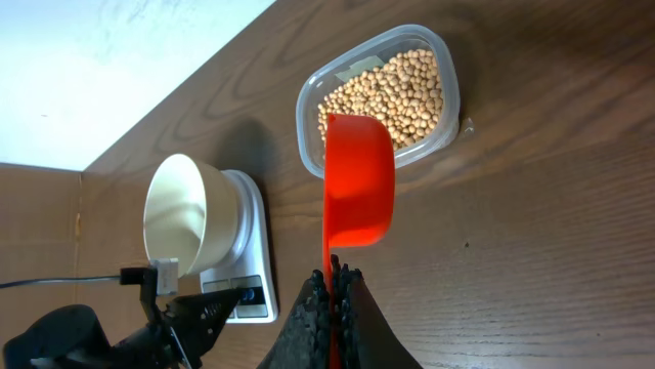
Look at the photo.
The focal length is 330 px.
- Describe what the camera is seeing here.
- A gripper holds a red scoop over a brown wood-grain table, with a clear tub of tan beans ahead, a cream cup on a white scale to the left, and part of another black gripper at the lower left.
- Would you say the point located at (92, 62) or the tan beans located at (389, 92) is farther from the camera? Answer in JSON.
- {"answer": "point located at (92, 62)"}
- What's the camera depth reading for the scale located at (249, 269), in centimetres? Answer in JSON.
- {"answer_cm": 45.2}
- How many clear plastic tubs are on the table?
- Just one.
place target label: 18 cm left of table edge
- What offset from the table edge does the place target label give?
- The label gives 18 cm left of the table edge.
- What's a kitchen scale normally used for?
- It's used to weigh ingredients or other small items.
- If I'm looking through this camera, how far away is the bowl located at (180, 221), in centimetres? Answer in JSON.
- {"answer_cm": 51.0}
